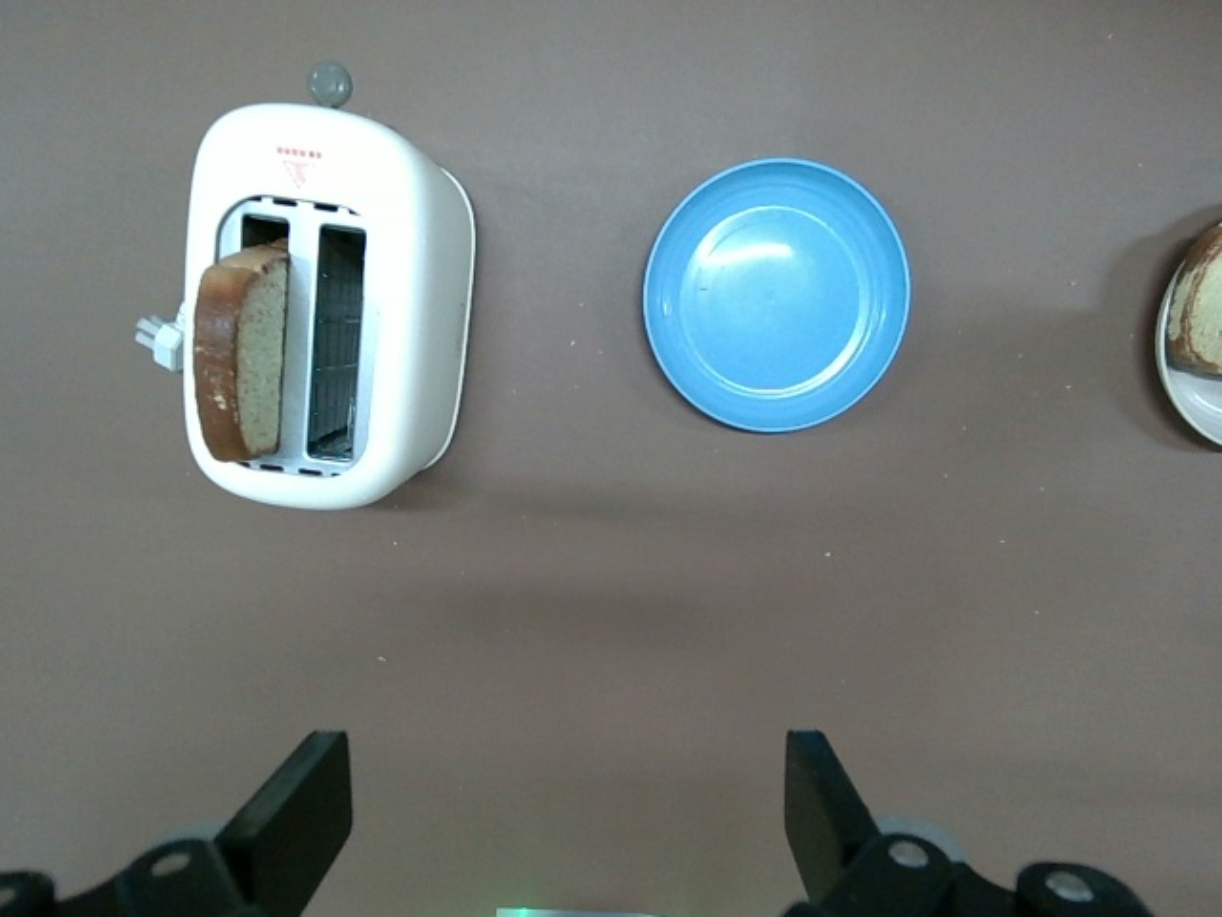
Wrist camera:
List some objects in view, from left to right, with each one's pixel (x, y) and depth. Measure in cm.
- bread slice: [241, 304]; 34.6 cm
- white toaster: [382, 237]; 39.6 cm
- blue plate: [778, 293]; 56.2 cm

